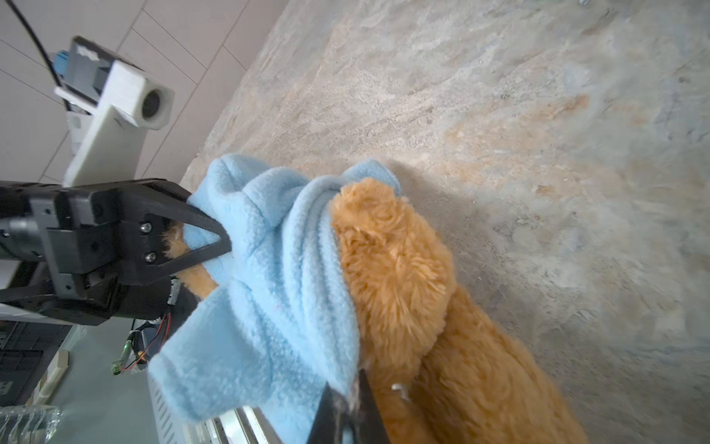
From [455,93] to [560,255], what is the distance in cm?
15.7

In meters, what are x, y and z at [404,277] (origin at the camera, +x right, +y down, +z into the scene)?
(0.024, 0.014, 0.098)

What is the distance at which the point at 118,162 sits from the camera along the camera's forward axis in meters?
0.18

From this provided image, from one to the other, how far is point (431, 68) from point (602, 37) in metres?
0.12

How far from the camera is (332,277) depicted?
0.317 feet

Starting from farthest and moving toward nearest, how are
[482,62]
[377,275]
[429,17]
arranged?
[429,17] > [482,62] > [377,275]

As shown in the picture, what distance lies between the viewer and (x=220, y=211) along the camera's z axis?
5.45 inches

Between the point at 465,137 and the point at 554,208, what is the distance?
85 mm

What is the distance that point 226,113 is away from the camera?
51.3 cm

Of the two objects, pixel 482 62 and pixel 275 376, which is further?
pixel 482 62

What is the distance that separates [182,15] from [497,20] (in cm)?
56.4

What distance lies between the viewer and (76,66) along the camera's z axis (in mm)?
153

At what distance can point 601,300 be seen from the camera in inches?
5.28

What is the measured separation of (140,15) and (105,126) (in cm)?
47.7

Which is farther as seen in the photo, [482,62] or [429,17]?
[429,17]

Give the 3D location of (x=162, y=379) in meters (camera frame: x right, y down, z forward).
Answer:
(-0.071, 0.052, 0.099)

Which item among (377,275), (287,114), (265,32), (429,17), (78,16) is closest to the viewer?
(377,275)

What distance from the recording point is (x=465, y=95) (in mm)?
221

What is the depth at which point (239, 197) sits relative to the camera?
0.12 m

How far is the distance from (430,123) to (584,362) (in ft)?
0.64

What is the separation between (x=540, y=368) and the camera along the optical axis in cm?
13.8

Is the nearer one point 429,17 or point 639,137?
point 639,137

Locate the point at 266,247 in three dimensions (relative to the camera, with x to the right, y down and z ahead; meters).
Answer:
(-0.034, 0.004, 0.114)
